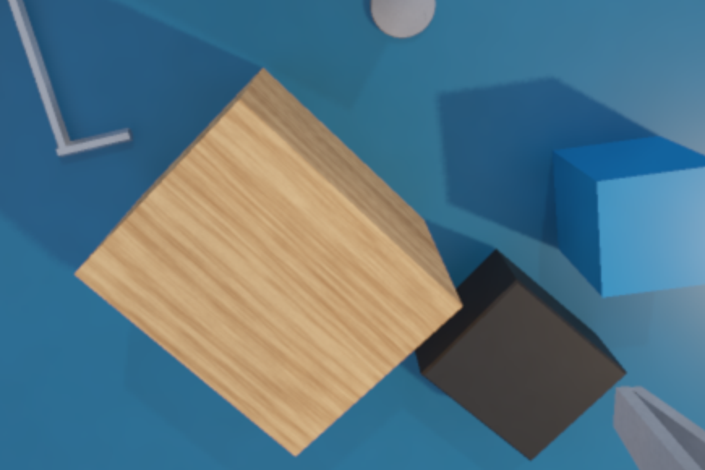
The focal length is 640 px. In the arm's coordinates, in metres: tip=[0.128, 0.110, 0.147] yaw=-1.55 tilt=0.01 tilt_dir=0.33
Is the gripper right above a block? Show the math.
Block: at (276, 266)
Going straight down, the gripper lands at: (285, 256)
Gap right in the picture ~ -0.002 m
Gap up in the picture ~ -0.003 m
Picture right, in the arm's axes = (cos(yaw), sin(yaw)) = (cos(-1.55), sin(-1.55)) = (0.021, -1.000)
Picture up, in the arm's axes = (-sin(yaw), cos(yaw)) = (1.000, 0.021)
Move = gap right * picture right + gap up * picture up = -0.002 * (0.021, -1.000) + (-0.003) * (1.000, 0.021) = (-0.003, 0.002) m
New position = tip + move = (0.128, 0.110) + (-0.003, 0.002) = (0.125, 0.112) m
Distance to move = sqrt((-0.003)**2 + 0.002**2) = 0.004 m
Lined up (within 0.02 m)? 0.004 < 0.02, so yes
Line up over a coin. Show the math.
Coin: at (402, 4)
Going straight down, the gripper lands at: (285, 256)
Gap right in the picture ~ 0.034 m
Gap up in the picture ~ 0.051 m
Picture right, in the arm's axes = (cos(yaw), sin(yaw)) = (cos(-1.55), sin(-1.55)) = (0.021, -1.000)
Picture up, in the arm's axes = (-sin(yaw), cos(yaw)) = (1.000, 0.021)
Move = gap right * picture right + gap up * picture up = 0.034 * (0.021, -1.000) + 0.051 * (1.000, 0.021) = (0.052, -0.033) m
New position = tip + move = (0.128, 0.110) + (0.052, -0.033) = (0.180, 0.077) m
Distance to move = sqrt(0.052**2 + (-0.033)**2) = 0.062 m
Lined up before moving (within 0.02 m)? 0.062 >= 0.02, so no
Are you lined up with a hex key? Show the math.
Hex key: at (42, 75)
Going straight down, the gripper lands at: (285, 256)
Gap right in the picture ~ -0.071 m
Gap up in the picture ~ 0.036 m
Picture right, in the arm's axes = (cos(yaw), sin(yaw)) = (cos(-1.55), sin(-1.55)) = (0.021, -1.000)
Picture up, in the arm's axes = (-sin(yaw), cos(yaw)) = (1.000, 0.021)
Move = gap right * picture right + gap up * picture up = -0.071 * (0.021, -1.000) + 0.036 * (1.000, 0.021) = (0.035, 0.072) m
New position = tip + move = (0.128, 0.110) + (0.035, 0.072) = (0.163, 0.182) m
Distance to move = sqrt(0.035**2 + 0.072**2) = 0.080 m
Lined up (within 0.02 m)? 0.080 >= 0.02, so no
